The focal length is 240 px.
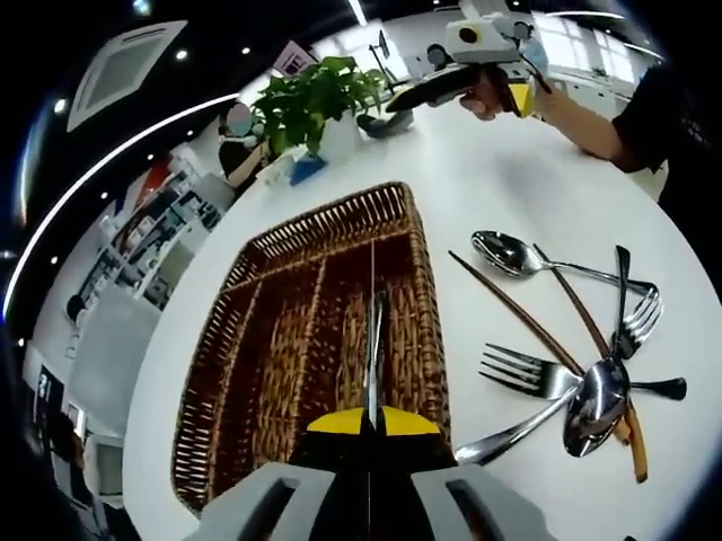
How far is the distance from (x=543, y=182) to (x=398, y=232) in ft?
0.744

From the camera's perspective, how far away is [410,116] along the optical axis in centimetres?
51.1

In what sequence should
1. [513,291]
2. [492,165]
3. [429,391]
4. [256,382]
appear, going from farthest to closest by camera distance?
[492,165], [256,382], [513,291], [429,391]

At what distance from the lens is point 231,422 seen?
0.505ft

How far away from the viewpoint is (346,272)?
0.217 m

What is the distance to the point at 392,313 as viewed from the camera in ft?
0.638

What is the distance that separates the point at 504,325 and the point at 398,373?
0.085 meters

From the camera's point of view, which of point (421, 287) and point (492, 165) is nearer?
point (421, 287)

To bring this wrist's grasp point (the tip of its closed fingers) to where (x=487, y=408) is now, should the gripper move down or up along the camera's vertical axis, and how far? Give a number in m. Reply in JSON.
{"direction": "down", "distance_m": 0.023}

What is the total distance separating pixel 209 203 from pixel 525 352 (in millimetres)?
1696

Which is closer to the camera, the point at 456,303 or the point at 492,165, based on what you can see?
the point at 456,303

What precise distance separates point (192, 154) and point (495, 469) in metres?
5.815

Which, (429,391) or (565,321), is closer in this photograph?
(429,391)

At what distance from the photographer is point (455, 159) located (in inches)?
13.31

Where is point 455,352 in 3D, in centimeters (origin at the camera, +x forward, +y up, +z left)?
(15.9, -4.2, -5.7)

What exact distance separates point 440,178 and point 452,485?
1.164 feet

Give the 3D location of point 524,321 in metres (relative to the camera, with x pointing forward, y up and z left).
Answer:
(0.148, -0.021, -0.109)

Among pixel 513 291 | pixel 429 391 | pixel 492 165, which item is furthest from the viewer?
pixel 492 165

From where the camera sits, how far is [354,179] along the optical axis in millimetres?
431

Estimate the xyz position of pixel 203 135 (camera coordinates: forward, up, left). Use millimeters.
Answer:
(3174, 3280, 3559)

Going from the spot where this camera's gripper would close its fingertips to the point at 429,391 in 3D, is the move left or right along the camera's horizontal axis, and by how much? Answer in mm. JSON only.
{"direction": "right", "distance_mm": 29}

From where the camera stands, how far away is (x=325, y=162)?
1.960 feet

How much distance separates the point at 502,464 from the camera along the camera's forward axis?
9.9 cm

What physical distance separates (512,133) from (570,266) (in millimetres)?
373

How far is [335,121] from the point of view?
47.1 centimetres

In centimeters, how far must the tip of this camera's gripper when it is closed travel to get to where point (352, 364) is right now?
5.7

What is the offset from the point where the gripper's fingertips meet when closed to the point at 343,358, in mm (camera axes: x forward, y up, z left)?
(60, -2, 22)
